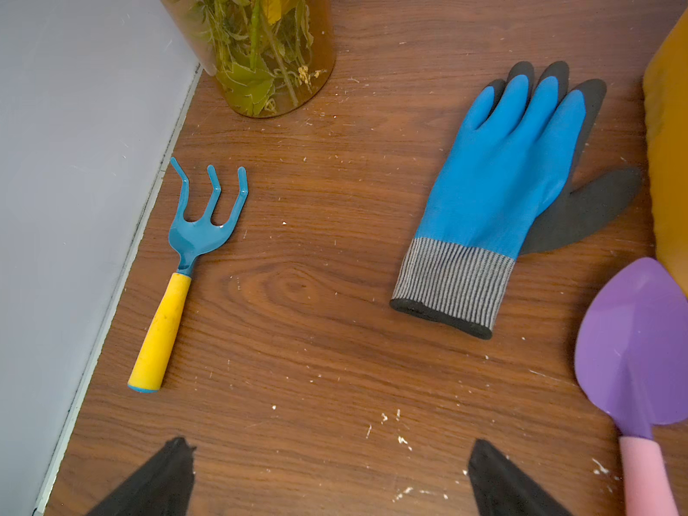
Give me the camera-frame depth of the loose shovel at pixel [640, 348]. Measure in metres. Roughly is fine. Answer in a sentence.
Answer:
The camera is separated from the loose shovel at pixel [640, 348] by 0.21m.
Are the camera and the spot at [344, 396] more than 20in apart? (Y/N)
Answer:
N
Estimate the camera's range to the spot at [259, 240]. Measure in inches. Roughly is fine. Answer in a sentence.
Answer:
From the lens, the spot at [259, 240] is about 11in away.
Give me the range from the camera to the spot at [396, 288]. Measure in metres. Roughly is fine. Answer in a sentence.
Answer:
The depth of the spot at [396, 288] is 0.24m.
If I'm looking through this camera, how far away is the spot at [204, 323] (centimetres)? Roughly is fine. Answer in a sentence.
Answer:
From where the picture was taken, the spot at [204, 323] is about 27cm away.
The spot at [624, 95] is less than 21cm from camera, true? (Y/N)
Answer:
N
